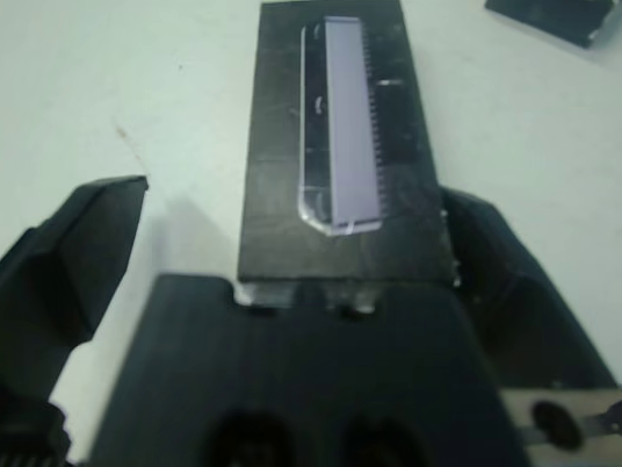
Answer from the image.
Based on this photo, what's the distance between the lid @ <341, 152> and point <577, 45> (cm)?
13cm
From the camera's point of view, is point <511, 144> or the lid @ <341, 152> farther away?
Point <511, 144>.
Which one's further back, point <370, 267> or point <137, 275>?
Point <137, 275>, I'd say.
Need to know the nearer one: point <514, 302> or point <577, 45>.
Point <514, 302> is in front.
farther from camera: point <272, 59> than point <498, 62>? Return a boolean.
false
